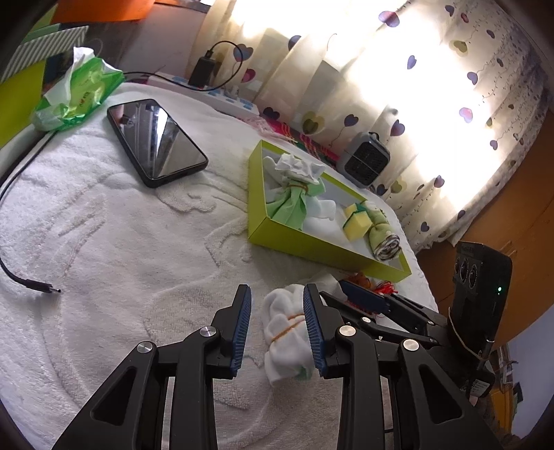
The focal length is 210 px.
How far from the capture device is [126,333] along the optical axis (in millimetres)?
96

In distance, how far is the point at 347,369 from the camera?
2.55 inches

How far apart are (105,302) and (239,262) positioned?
0.376ft

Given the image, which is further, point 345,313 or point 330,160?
point 330,160

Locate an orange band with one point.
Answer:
(285, 332)

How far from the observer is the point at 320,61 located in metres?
0.365

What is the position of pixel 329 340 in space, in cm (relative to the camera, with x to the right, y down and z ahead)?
(2.1, 4.1, 7.5)

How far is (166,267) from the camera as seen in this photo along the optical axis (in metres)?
0.139

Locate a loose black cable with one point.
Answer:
(31, 282)

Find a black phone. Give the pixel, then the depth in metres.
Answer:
(156,138), 0.190 metres

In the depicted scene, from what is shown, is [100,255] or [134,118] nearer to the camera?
[100,255]

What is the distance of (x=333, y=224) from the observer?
29.7 centimetres

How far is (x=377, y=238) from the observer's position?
312 mm

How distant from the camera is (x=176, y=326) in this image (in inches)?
4.68

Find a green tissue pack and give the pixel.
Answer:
[80, 93]

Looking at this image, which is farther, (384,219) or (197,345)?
(384,219)

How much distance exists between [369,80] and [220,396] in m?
0.675

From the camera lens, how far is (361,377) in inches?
2.08

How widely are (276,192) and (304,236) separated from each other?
0.079 meters

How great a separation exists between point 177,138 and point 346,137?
1.681ft

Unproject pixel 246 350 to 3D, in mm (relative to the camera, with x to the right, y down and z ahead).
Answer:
(-22, 81, 135)
